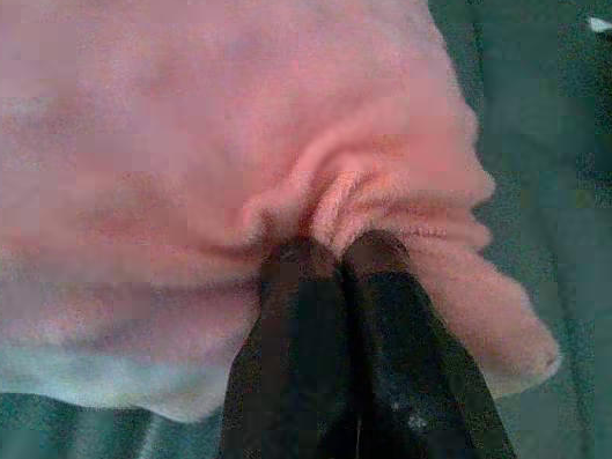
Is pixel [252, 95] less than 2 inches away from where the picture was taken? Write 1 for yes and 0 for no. 0
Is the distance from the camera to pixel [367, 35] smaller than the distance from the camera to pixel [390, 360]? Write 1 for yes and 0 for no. 0
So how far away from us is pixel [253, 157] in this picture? Around 3.9 inches.
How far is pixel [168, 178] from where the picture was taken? Around 3.5 inches.
